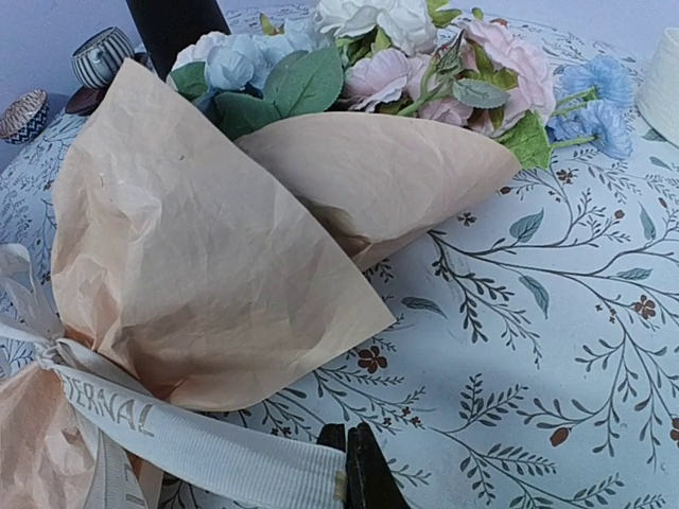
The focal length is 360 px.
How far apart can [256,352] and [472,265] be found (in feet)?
0.413

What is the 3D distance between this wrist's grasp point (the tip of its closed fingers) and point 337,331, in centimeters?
4.4

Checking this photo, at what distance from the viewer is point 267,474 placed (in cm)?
6.4

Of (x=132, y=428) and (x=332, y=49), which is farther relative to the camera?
(x=332, y=49)

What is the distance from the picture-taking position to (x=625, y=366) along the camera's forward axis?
143mm

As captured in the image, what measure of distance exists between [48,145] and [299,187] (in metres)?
0.517

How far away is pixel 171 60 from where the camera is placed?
1.025ft

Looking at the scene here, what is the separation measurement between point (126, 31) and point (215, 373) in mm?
800

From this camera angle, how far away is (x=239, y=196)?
11.4cm

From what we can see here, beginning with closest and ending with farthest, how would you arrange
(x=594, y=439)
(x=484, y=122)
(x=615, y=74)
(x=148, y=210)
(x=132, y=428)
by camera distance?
(x=132, y=428)
(x=148, y=210)
(x=594, y=439)
(x=484, y=122)
(x=615, y=74)

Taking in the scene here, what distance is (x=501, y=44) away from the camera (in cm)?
15.5

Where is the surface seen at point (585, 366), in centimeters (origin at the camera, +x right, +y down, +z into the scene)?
(12.4, 5.8, 14.9)

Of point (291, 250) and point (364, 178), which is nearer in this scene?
point (291, 250)

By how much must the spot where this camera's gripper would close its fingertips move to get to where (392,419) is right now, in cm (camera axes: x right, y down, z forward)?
(2.2, 2.6, 6.2)

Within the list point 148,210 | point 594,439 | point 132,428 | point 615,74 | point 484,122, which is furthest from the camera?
point 615,74

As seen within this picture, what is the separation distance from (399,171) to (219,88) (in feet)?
0.384

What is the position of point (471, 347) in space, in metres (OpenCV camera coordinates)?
(0.065, 0.047, 0.168)

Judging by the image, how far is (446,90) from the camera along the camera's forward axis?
6.61 inches

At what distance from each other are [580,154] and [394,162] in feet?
0.603

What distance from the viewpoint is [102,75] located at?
0.400 m

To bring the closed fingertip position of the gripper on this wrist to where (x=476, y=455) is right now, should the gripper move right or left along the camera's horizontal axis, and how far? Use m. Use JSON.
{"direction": "right", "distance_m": 0.060}

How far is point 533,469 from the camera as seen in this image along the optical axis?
129mm

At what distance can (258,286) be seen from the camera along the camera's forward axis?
0.393ft

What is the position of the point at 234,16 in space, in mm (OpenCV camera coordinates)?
(-186, -413, 521)

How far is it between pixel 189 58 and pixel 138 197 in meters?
0.156

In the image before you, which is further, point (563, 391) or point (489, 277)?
point (489, 277)

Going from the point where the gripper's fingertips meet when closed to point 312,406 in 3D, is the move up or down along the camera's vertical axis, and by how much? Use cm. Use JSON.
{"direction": "down", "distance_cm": 2.3}
